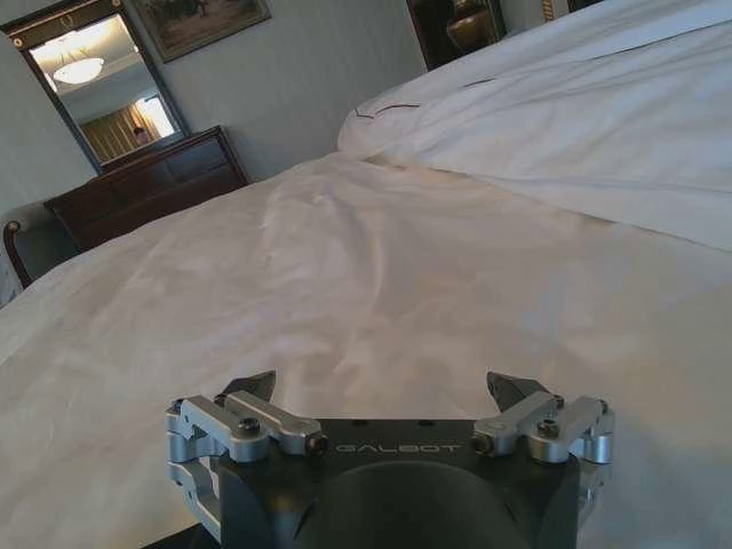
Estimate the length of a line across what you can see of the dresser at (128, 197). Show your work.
Actual size ~ 113.0 cm
Opposite edges: (63, 224), (233, 154)
Size in pixels = sqrt((233 - 63)**2 + (224 - 154)**2) = 184 px
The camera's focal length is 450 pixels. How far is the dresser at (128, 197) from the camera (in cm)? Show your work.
Depth = focal length * actual size / size in pixels = 450 * 113.0 / 184 = 276.4 cm
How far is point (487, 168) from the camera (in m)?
0.485
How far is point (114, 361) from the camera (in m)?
0.463
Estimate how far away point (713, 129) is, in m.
0.256
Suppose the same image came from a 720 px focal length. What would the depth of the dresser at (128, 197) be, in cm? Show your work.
Depth = focal length * actual size / size in pixels = 720 * 113.0 / 184 = 442.2 cm
